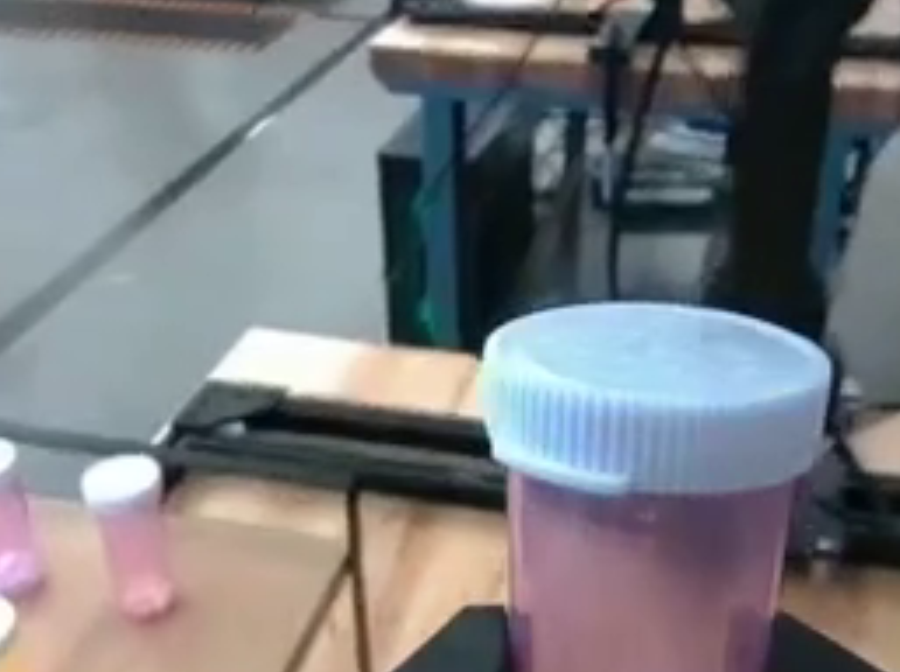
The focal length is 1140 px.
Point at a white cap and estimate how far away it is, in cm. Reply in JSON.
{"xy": [646, 400], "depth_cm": 8.3}
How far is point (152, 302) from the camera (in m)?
2.77
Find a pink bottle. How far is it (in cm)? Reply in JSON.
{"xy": [124, 477], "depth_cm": 41.0}
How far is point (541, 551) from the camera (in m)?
0.09
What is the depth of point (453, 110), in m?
1.68
